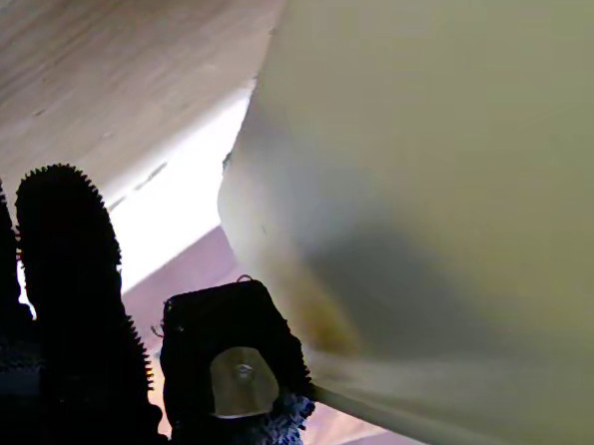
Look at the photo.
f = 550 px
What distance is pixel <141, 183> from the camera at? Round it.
0.21 m
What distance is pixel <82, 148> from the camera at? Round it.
0.14 m
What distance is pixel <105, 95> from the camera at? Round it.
0.13 m
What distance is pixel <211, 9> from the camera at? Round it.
0.13 m
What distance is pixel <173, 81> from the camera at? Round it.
0.15 m
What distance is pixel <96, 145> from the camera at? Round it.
0.15 m
